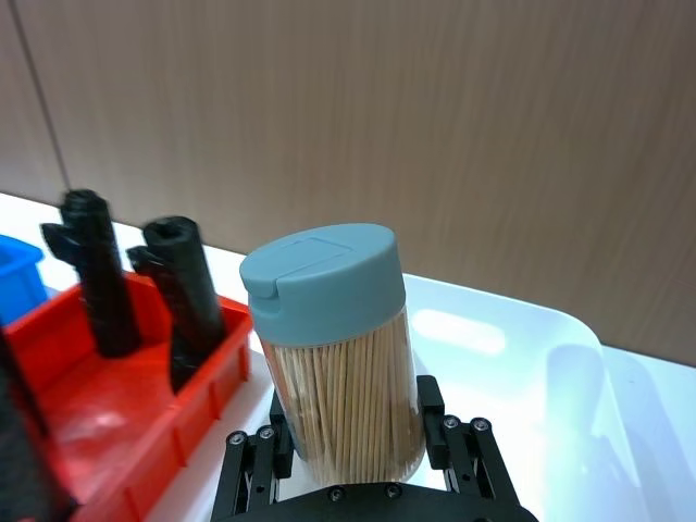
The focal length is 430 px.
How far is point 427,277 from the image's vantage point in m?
0.517

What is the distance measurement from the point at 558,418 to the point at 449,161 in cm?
25.7

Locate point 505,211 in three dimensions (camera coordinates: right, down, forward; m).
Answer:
(0.166, -0.052, 0.446)

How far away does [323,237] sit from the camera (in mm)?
127

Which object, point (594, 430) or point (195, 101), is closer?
point (594, 430)

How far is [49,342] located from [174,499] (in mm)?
180

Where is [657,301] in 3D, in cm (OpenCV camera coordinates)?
(32.1, 4.2, 43.8)

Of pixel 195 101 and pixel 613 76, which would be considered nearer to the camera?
pixel 613 76

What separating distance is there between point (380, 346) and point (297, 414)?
0.032 metres

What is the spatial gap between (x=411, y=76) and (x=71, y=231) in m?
0.330

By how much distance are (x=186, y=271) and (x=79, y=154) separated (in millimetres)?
429

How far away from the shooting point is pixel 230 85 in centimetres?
47.8

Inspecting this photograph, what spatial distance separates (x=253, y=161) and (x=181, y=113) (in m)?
0.107

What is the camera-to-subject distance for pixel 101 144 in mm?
581

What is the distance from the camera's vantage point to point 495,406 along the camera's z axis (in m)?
0.378

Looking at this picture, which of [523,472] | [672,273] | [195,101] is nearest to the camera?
[523,472]

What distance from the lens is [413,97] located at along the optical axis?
0.421m

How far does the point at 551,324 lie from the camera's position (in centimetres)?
33.6

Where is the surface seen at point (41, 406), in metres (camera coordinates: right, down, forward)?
(-0.258, 0.123, 0.359)

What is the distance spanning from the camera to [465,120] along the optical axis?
415mm

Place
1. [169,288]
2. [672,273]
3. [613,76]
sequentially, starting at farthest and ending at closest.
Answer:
[672,273] > [613,76] > [169,288]

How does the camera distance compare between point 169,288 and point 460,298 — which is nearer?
point 169,288

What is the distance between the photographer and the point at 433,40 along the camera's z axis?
39.1 centimetres
